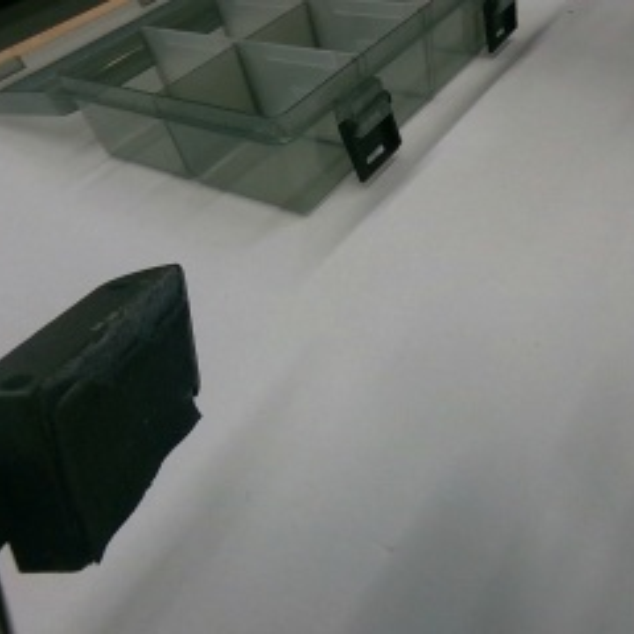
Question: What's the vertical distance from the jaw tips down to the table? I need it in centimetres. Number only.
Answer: 5.3

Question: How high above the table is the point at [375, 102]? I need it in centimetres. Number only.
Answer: 2.8

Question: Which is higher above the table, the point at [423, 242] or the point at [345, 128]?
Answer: point at [345, 128]

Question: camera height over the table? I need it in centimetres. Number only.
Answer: 12.9

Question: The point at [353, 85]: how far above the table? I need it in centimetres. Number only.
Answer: 3.6

